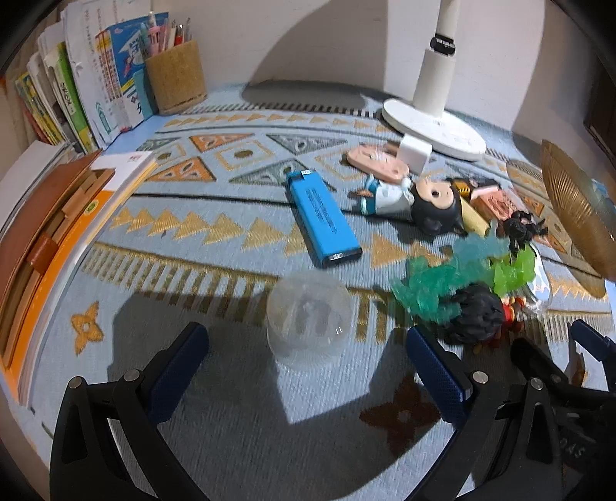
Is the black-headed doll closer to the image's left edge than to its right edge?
no
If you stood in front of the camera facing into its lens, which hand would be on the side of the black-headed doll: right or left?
left
